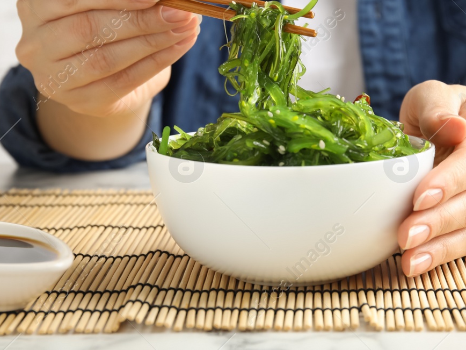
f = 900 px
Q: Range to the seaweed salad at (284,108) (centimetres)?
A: Roughly 47.0 centimetres
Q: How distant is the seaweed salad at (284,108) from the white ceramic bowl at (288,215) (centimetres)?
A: Roughly 6.0 centimetres
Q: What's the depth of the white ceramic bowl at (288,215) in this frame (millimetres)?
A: Roughly 436 millimetres
